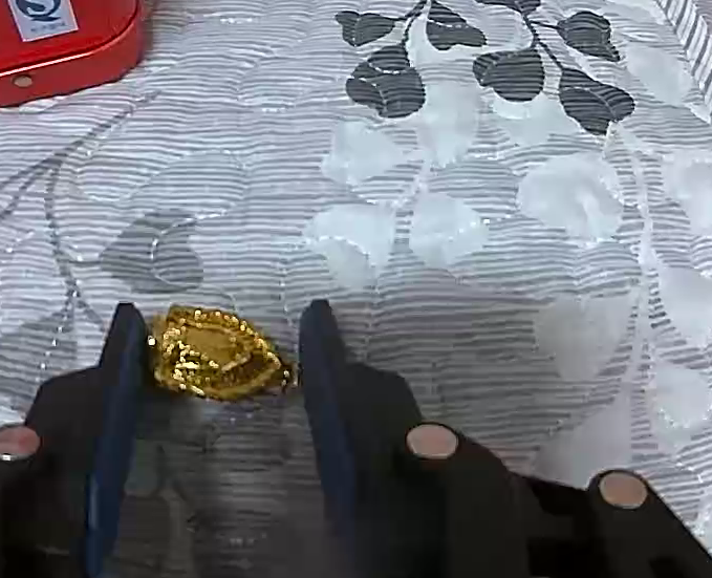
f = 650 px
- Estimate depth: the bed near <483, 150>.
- Close to 153 mm.
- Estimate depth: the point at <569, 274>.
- Close to 138 mm.
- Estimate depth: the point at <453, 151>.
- Close to 152 mm.
